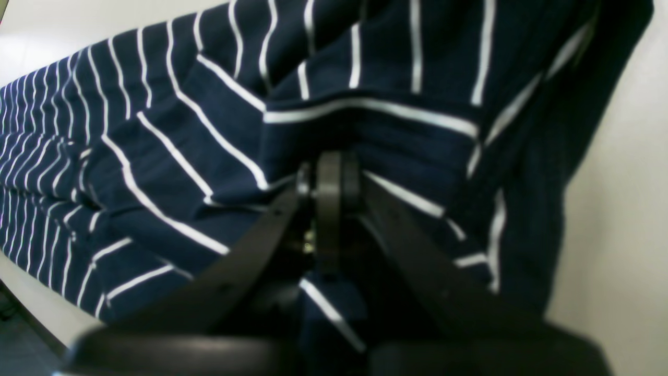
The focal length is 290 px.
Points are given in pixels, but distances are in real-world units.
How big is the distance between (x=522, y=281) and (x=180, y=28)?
9.24 inches

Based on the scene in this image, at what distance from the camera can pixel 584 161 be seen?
0.10 meters

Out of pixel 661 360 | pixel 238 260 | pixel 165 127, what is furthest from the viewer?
pixel 165 127

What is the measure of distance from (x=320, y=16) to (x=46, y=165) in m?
0.29

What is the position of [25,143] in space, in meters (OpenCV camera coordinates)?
(-0.313, -0.046, 0.284)

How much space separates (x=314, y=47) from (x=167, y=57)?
0.375 ft

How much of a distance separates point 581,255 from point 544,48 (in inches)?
2.96

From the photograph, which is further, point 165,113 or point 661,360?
point 165,113

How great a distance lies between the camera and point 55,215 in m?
0.24

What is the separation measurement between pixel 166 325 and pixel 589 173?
0.13 metres

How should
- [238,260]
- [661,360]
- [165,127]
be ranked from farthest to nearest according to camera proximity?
1. [165,127]
2. [661,360]
3. [238,260]

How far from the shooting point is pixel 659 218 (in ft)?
0.30

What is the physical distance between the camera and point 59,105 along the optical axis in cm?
25.3

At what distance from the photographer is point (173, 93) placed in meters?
0.19

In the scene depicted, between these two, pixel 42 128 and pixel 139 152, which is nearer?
pixel 139 152

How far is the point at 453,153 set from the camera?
10.1cm

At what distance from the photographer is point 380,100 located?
106 mm

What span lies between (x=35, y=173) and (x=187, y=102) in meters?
0.20

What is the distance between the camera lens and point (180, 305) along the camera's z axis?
0.176ft

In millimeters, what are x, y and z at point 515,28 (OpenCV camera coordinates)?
(67, -59, 105)

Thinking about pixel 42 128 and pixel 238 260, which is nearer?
pixel 238 260

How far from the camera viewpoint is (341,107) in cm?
10.8

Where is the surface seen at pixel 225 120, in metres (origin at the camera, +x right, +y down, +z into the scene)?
(-0.060, -0.037, 0.157)
